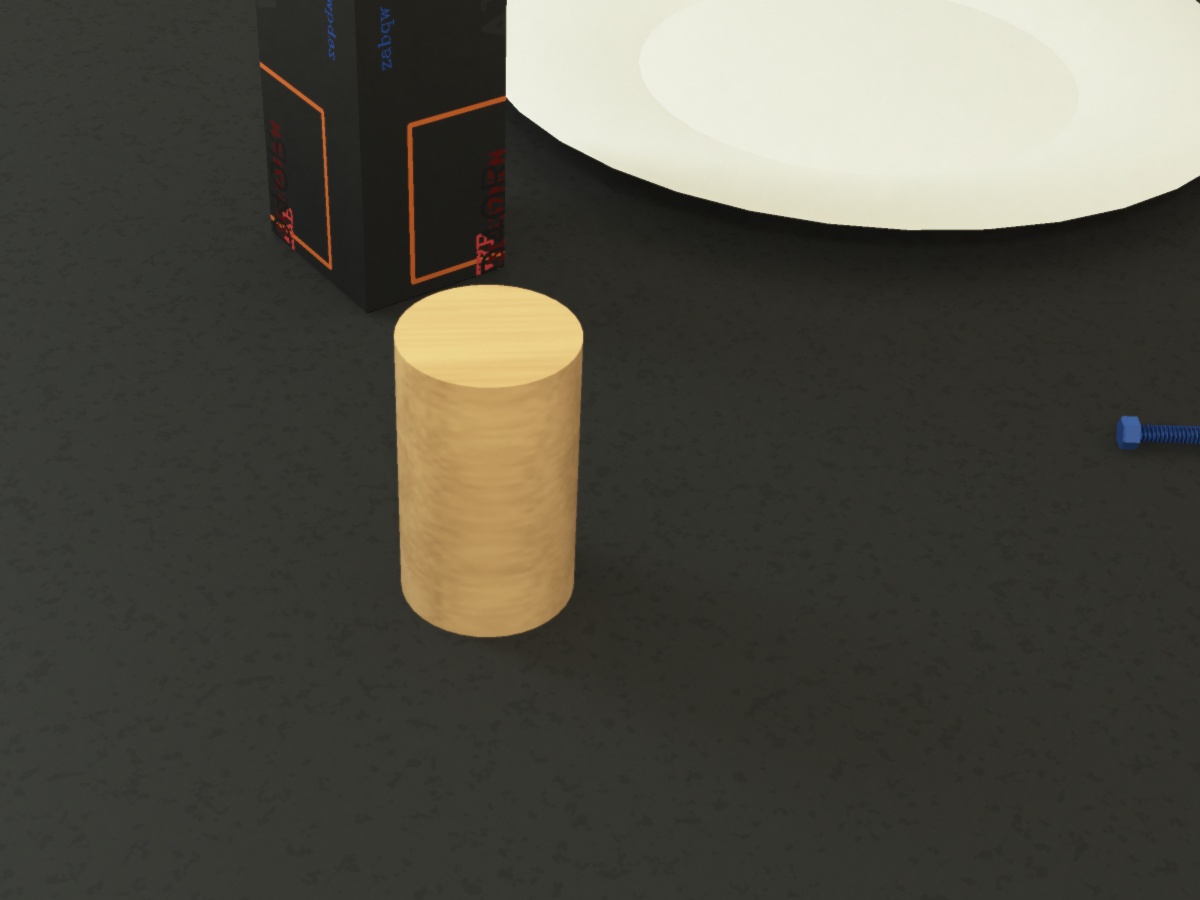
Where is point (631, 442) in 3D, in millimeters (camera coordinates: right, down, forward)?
(7, -2, 420)

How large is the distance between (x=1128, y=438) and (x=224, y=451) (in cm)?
19.3

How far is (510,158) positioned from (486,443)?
196 mm

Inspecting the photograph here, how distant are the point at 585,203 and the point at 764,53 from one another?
100 millimetres

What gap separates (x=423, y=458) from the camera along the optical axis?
349 mm

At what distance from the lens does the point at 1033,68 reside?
1.872 ft

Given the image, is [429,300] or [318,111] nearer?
[429,300]

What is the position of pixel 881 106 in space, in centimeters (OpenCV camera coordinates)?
(7.9, -9.6, 54.7)

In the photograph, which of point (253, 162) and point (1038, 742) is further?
point (253, 162)

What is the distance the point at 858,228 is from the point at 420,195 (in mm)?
118

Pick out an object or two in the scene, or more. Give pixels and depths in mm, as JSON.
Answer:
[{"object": "cylinder", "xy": [488, 457], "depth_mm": 344}]

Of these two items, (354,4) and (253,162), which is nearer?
(354,4)

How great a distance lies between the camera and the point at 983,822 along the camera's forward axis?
335 millimetres

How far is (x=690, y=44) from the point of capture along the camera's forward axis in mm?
575

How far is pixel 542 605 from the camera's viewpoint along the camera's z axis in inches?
14.53

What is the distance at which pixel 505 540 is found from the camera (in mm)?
355

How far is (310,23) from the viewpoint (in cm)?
43.1

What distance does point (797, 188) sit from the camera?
1.609 ft
